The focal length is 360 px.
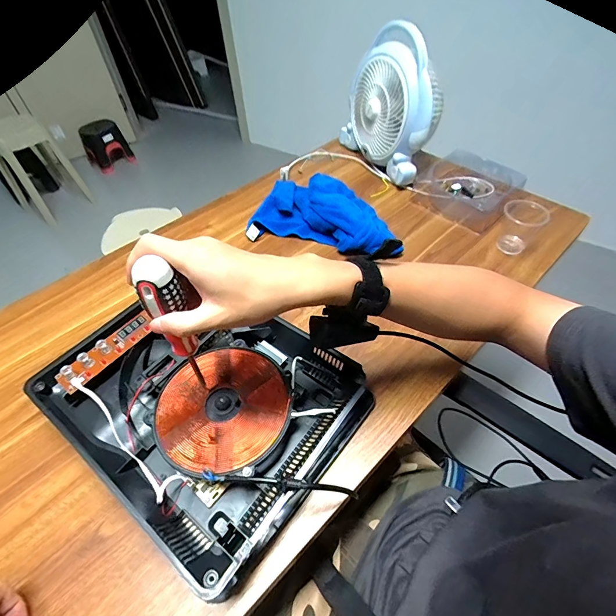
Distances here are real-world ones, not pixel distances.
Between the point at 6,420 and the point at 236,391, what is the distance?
324mm

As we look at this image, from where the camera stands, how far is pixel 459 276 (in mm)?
351

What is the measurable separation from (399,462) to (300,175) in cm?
65.2

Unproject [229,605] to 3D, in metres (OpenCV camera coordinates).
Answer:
(-0.076, 0.289, 0.347)

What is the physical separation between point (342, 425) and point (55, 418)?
13.19 inches

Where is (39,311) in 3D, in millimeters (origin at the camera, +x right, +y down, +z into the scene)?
(-448, 5, 596)

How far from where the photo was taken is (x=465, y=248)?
0.647 m

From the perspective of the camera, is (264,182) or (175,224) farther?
(264,182)

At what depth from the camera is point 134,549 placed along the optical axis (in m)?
0.377

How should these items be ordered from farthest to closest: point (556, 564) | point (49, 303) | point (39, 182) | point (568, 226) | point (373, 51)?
point (39, 182) > point (373, 51) > point (568, 226) > point (49, 303) > point (556, 564)

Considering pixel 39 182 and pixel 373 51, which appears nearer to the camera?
pixel 373 51

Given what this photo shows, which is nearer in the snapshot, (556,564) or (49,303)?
(556,564)

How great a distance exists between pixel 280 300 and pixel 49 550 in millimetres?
373

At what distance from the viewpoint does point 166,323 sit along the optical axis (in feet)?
0.963

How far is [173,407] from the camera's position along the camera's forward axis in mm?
418

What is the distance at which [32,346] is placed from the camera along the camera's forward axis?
0.555 meters

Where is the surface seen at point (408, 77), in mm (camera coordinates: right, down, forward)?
(203, -465, 721)

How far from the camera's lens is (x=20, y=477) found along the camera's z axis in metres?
0.429

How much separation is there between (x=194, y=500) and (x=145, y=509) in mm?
52

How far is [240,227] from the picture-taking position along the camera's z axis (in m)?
0.722

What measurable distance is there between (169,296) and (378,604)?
0.419m

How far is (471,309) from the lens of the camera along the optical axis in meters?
0.350

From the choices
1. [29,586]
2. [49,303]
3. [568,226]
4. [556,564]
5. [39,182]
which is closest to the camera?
[556,564]
